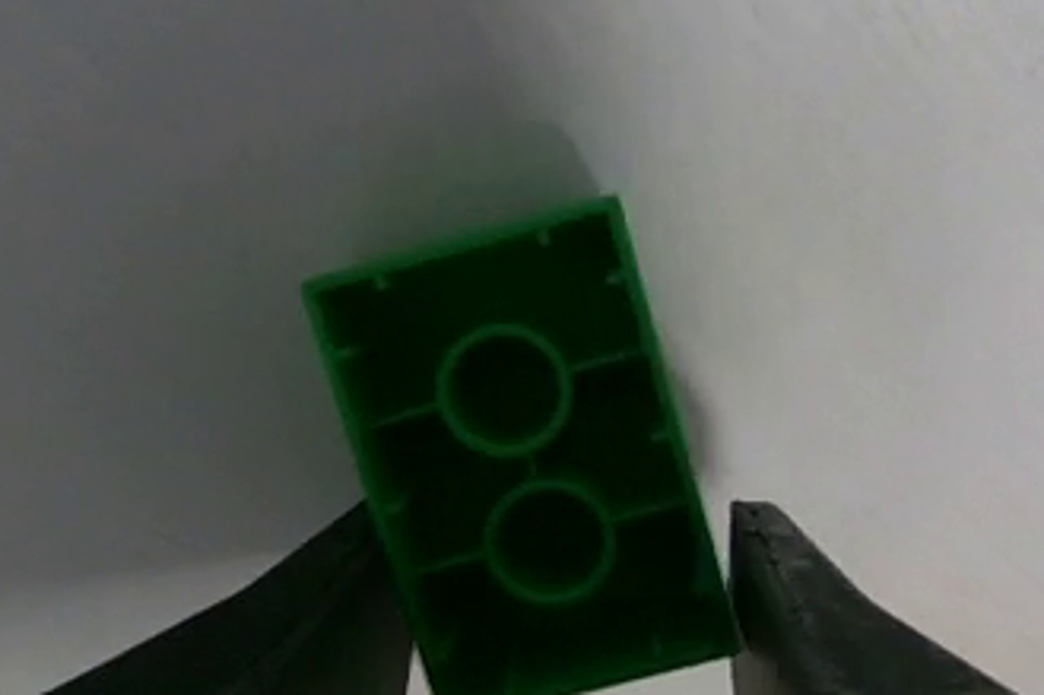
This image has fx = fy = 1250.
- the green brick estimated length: 5 centimetres
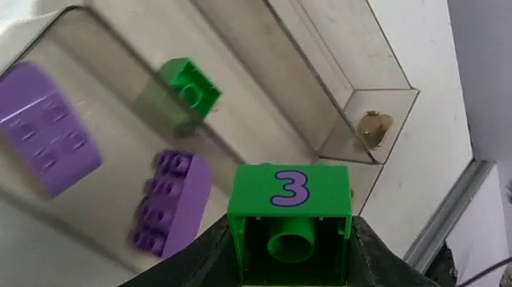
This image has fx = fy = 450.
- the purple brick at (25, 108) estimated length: 6 centimetres
